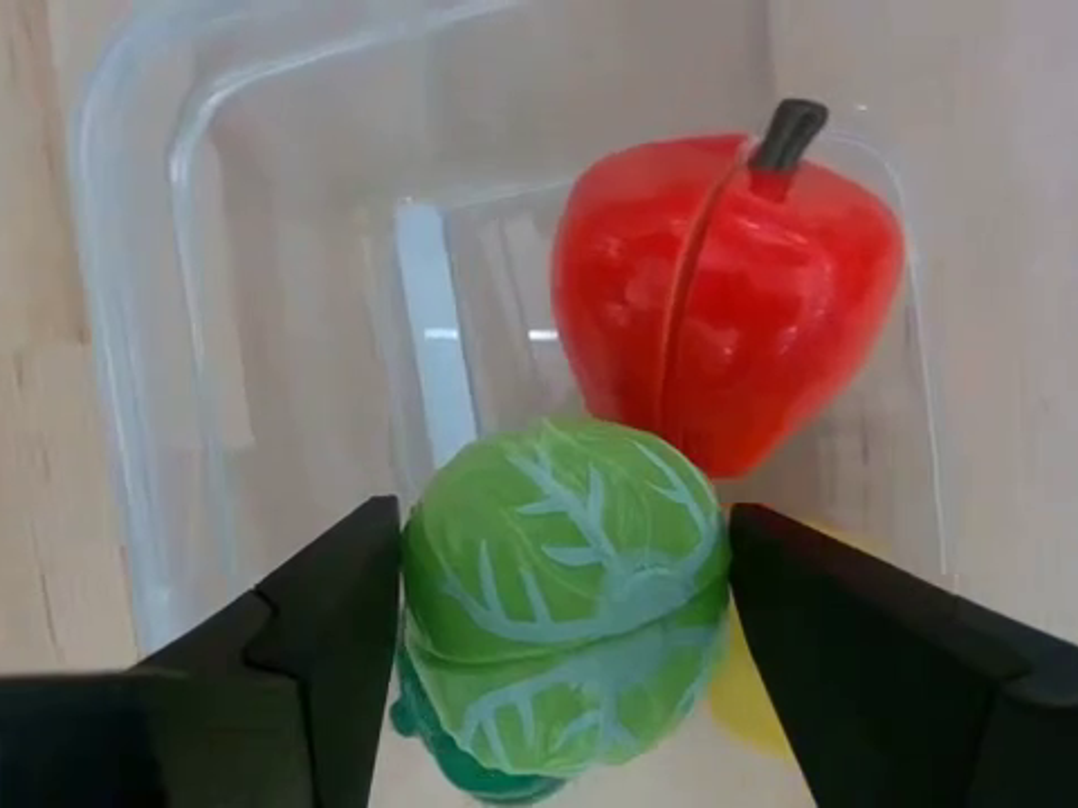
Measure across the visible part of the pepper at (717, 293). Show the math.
Physical size ~ 5.5 cm
Opposite edges: (563, 210), (858, 369)
Apparent size = sqrt((858 - 563)**2 + (369 - 210)**2) = 335 px
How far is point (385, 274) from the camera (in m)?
0.177
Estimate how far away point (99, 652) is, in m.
0.209
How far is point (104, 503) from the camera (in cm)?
20.5
